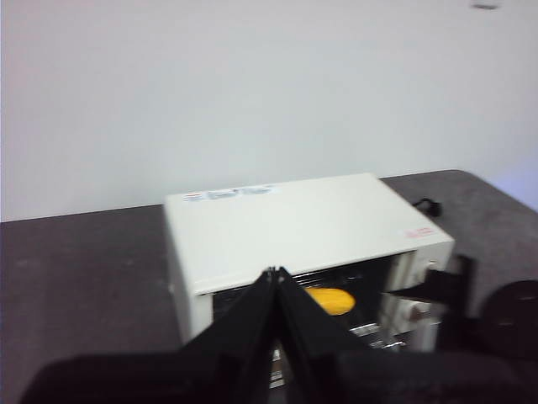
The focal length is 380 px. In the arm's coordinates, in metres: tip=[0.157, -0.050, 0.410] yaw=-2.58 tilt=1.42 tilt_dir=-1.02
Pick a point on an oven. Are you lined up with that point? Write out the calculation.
Oven: pixel (294, 219)
Going straight down, the gripper lands: below the picture
Error right in the picture ≈ 0.043 m
Error up in the picture ≈ 0.361 m
Picture right, in the arm's axes = (cos(yaw), sin(yaw)) = (cos(-2.58), sin(-2.58)) = (-0.846, -0.533)
Picture up, in the arm's axes = (-sin(yaw), cos(yaw)) = (0.533, -0.846)
Move = error right * picture right + error up * picture up = 0.043 * (-0.846, -0.533) + 0.361 * (0.533, -0.846) = (0.156, -0.328) m
Target = tip + move = (0.157, -0.050) + (0.156, -0.328) = (0.313, -0.378) m
Distance to move = sqrt(0.156^2 + (-0.328)^2) = 0.363 m
Lined up (within 0.02 m)? 0.363 >= 0.02, so no
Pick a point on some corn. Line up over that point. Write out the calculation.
Corn: pixel (330, 300)
Going straight down, the gripper lands: below the picture
Error right in the picture ≈ 0.100 m
Error up in the picture ≈ 0.302 m
Picture right, in the arm's axes = (cos(yaw), sin(yaw)) = (cos(-2.58), sin(-2.58)) = (-0.846, -0.533)
Picture up, in the arm's axes = (-sin(yaw), cos(yaw)) = (0.533, -0.846)
Move = error right * picture right + error up * picture up = 0.100 * (-0.846, -0.533) + 0.302 * (0.533, -0.846) = (0.076, -0.309) m
Target = tip + move = (0.157, -0.050) + (0.076, -0.309) = (0.233, -0.359) m
Distance to move = sqrt(0.076^2 + (-0.309)^2) = 0.318 m
Lined up to begin with (within 0.02 m)? 0.318 >= 0.02, so no
